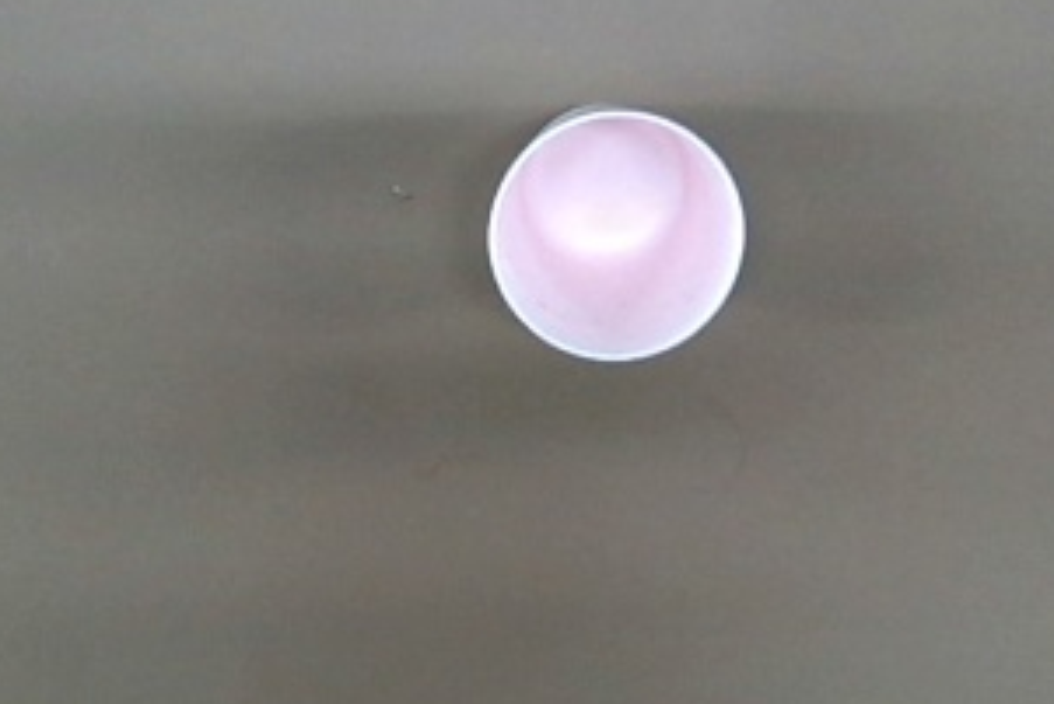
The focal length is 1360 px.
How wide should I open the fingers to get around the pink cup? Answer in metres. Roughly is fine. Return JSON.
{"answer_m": 0.08}

